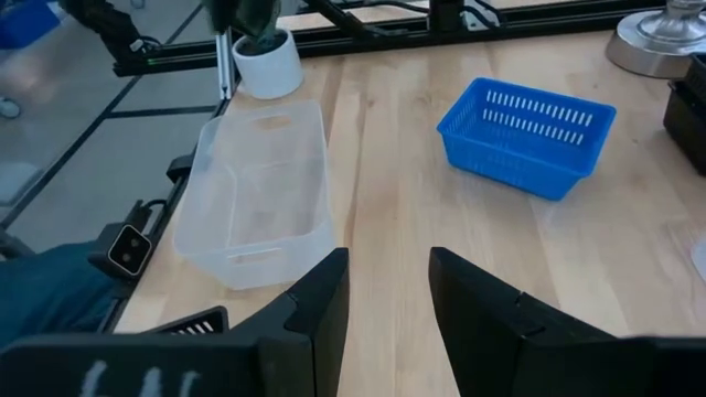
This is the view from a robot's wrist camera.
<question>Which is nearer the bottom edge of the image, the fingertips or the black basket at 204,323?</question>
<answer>The black basket at 204,323.</answer>
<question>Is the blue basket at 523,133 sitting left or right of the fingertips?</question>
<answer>Right.</answer>
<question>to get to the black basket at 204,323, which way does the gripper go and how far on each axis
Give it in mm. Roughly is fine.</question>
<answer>Left 134 millimetres; down 142 millimetres; forward 142 millimetres.</answer>
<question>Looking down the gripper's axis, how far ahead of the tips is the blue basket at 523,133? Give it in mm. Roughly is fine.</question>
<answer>339 millimetres.</answer>
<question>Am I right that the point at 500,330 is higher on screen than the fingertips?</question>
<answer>No.</answer>
